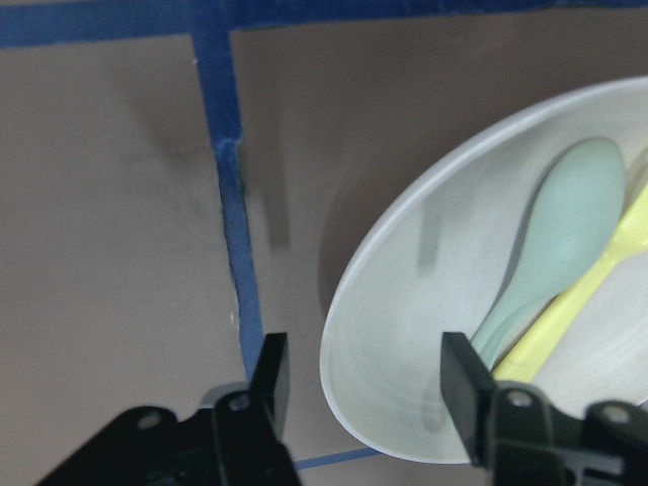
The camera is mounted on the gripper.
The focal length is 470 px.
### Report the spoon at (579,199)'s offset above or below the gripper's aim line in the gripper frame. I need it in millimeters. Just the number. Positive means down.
-50

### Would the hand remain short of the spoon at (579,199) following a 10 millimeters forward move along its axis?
Yes

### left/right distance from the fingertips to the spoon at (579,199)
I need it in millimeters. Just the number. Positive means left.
-79

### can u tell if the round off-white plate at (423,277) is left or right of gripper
right

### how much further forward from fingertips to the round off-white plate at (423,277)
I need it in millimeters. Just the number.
41

